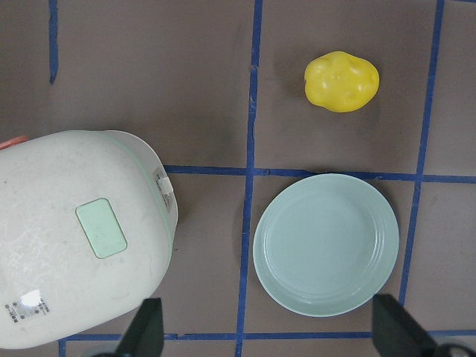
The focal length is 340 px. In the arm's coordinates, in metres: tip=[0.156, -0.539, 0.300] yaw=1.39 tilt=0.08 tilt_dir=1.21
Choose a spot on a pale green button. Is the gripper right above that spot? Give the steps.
Pale green button: at (97, 216)
Going straight down, the gripper lands at: (230, 197)
Offset right in the picture ≈ -0.112 m
Offset up in the picture ≈ 0.021 m, ignoring height (the point only appears below the landing spot because of the viewpoint)
Picture right, in the arm's axes = (cos(yaw), sin(yaw)) = (cos(1.39), sin(1.39)) = (0.180, 0.984)
Picture up, in the arm's axes = (-sin(yaw), cos(yaw)) = (-0.984, 0.180)
Move = offset right × picture right + offset up × picture up = -0.112 × (0.180, 0.984) + 0.021 × (-0.984, 0.180) = (-0.041, -0.106) m
Target = tip + move = (0.156, -0.539) + (-0.041, -0.106) = (0.115, -0.645) m
Distance to move = √((-0.041)² + (-0.106)²) = 0.114 m
Lined up (within 0.02 m)? 0.114 ≥ 0.02, so no
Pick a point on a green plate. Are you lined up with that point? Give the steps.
Green plate: at (326, 243)
Going straight down, the gripper lands at: (230, 197)
Offset right in the picture ≈ 0.131 m
Offset up in the picture ≈ -0.067 m
Picture right, in the arm's axes = (cos(yaw), sin(yaw)) = (cos(1.39), sin(1.39)) = (0.180, 0.984)
Picture up, in the arm's axes = (-sin(yaw), cos(yaw)) = (-0.984, 0.180)
Move = offset right × picture right + offset up × picture up = 0.131 × (0.180, 0.984) + (-0.067) × (-0.984, 0.180) = (0.090, 0.117) m
Target = tip + move = (0.156, -0.539) + (0.090, 0.117) = (0.246, -0.422) m
Distance to move = √(0.090² + 0.117²) = 0.148 m
Lined up (within 0.02 m)? 0.148 ≥ 0.02, so no
